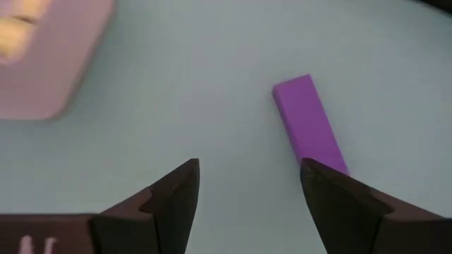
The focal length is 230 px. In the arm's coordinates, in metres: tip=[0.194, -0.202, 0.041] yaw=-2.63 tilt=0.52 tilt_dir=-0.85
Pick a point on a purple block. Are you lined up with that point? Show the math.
Purple block: at (308, 128)
Spot straight below the gripper: (251, 165)
Error right in the picture: about 0.036 m
Error up in the picture: about 0.022 m
Picture right, in the arm's axes = (cos(yaw), sin(yaw)) = (cos(-2.63), sin(-2.63)) = (-0.872, -0.490)
Picture up, in the arm's axes = (-sin(yaw), cos(yaw)) = (0.490, -0.872)
Move = error right * picture right + error up * picture up = 0.036 * (-0.872, -0.490) + 0.022 * (0.490, -0.872) = (-0.021, -0.037) m
New position = tip + move = (0.194, -0.202) + (-0.021, -0.037) = (0.173, -0.239) m
Length of the move = sqrt((-0.021)^2 + (-0.037)^2) = 0.043 m
Lined up (within 0.02 m)? 0.043 >= 0.02, so no
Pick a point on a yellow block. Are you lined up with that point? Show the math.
Yellow block: at (16, 28)
Spot straight below the gripper: (251, 165)
Error right in the picture: about -0.156 m
Error up in the picture: about 0.091 m
Picture right, in the arm's axes = (cos(yaw), sin(yaw)) = (cos(-2.63), sin(-2.63)) = (-0.872, -0.490)
Picture up, in the arm's axes = (-sin(yaw), cos(yaw)) = (0.490, -0.872)
Move = error right * picture right + error up * picture up = -0.156 * (-0.872, -0.490) + 0.091 * (0.490, -0.872) = (0.181, -0.003) m
New position = tip + move = (0.194, -0.202) + (0.181, -0.003) = (0.375, -0.205) m
Length of the move = sqrt(0.181^2 + (-0.003)^2) = 0.181 m
Lined up (within 0.02 m)? 0.181 >= 0.02, so no
